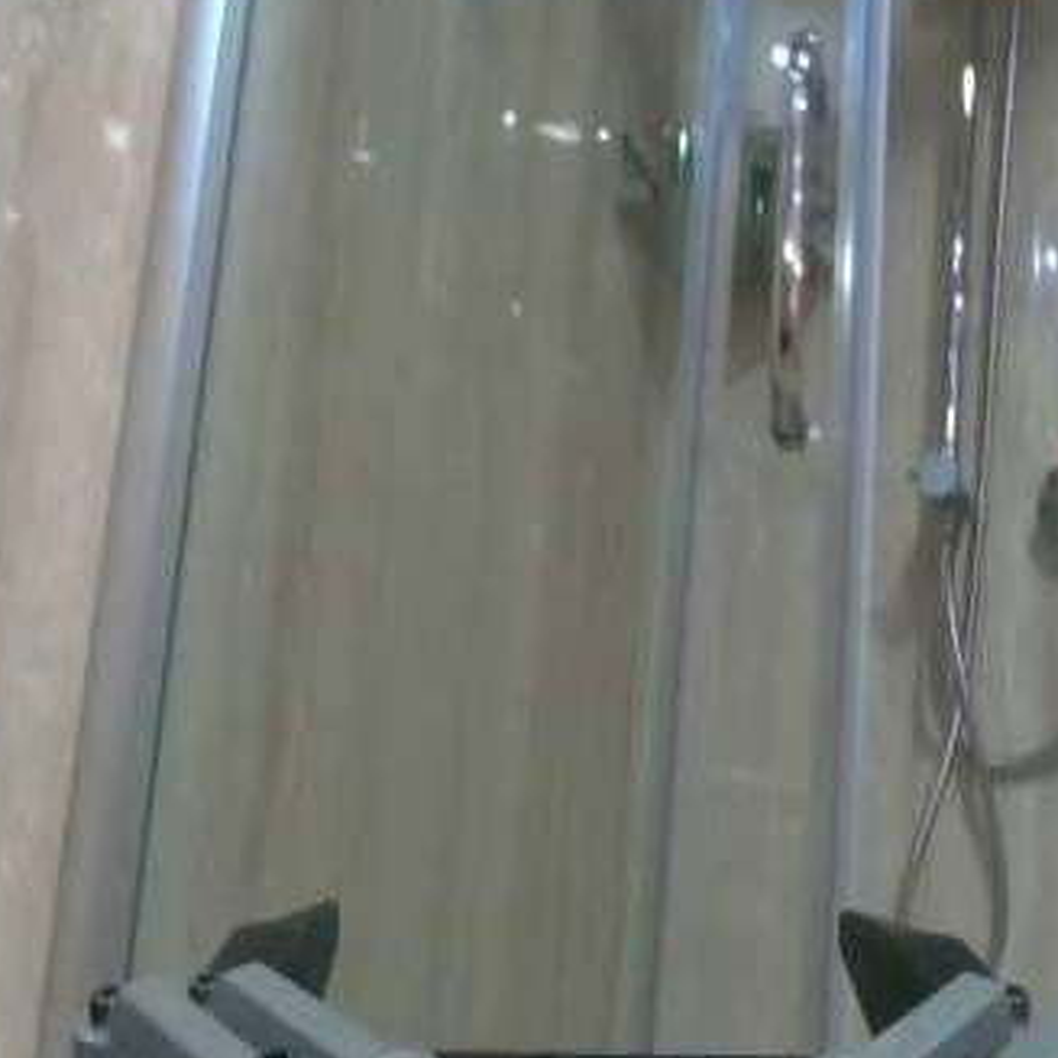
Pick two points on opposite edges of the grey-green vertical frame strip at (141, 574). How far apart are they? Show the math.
Actual size ≈ 4.7 cm
Edge pixels: (100, 570), (177, 579)
Size in pixels = √((177 − 100)² + (579 − 570)²) = 78 px
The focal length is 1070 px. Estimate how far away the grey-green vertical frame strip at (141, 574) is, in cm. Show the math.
Distance = focal length × actual size / size in pixels = 1070 × 4.7 / 78 = 64.5 cm
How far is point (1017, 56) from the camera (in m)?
1.21
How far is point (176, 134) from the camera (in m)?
0.69
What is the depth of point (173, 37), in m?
0.69
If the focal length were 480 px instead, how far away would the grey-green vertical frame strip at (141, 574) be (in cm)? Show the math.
Distance = focal length × actual size / size in pixels = 480 × 4.7 / 78 = 28.9 cm
